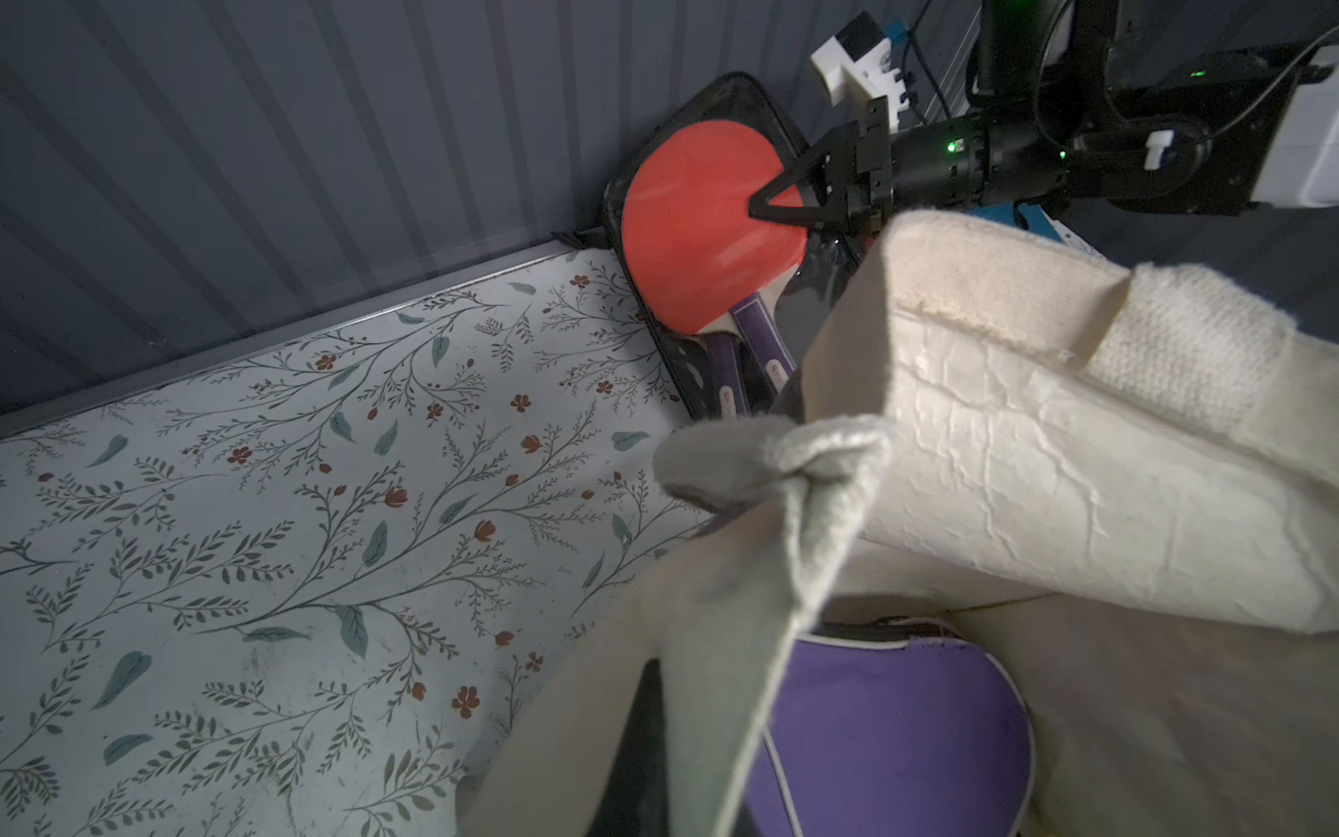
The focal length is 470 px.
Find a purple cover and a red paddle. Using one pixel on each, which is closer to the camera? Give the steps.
Purple cover: at (853, 745), depth ≈ 23.5 cm
Red paddle: at (704, 254), depth ≈ 39.1 cm
Compare the depths: 23.5 < 39.1
Answer: purple cover
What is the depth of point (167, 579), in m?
0.320
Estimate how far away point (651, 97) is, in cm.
46.3
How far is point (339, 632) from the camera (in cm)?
31.5
